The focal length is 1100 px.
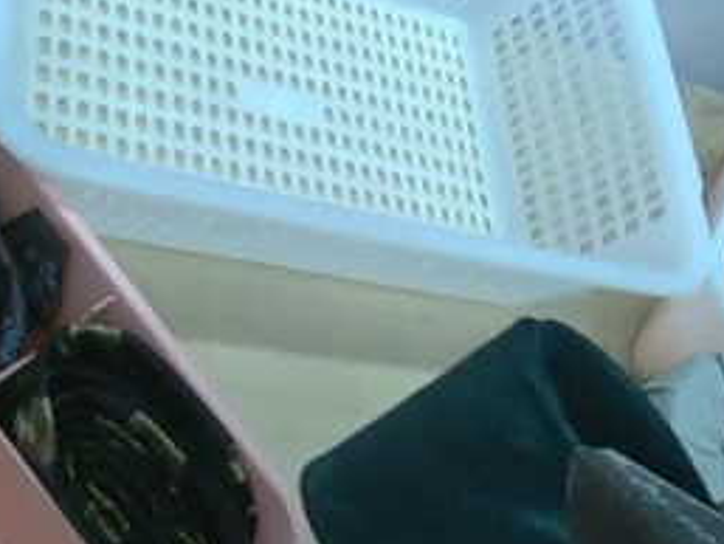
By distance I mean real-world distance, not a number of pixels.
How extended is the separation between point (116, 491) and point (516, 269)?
189mm

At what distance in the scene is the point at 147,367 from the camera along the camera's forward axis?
38.0 centimetres

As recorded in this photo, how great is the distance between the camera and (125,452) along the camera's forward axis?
0.393 metres

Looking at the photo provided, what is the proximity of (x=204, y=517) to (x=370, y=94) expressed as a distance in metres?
0.292

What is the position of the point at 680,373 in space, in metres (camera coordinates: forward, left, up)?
(0.484, -0.138, -0.044)

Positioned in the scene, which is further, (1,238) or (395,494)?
(1,238)

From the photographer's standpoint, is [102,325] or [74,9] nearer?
[102,325]

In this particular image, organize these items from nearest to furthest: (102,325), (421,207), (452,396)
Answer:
(452,396), (102,325), (421,207)

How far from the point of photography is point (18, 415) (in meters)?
0.359

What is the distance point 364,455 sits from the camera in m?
0.270

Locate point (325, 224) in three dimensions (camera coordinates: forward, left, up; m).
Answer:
(0.420, 0.014, 0.018)

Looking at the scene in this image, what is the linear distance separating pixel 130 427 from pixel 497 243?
0.566 feet

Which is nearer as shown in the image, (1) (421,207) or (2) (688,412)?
(2) (688,412)

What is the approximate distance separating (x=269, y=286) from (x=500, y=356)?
282mm

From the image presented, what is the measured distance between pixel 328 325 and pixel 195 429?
6.26 inches

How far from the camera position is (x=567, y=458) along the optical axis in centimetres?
24.6

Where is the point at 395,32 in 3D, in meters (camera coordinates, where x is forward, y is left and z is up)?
(0.639, -0.019, 0.138)

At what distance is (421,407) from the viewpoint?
0.865ft

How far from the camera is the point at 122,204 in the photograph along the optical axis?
413 mm

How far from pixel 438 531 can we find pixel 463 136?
39.6 cm

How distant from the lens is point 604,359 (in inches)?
10.10

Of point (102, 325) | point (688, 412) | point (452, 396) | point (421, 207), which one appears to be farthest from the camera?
point (421, 207)

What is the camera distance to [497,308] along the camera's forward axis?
59.4 cm
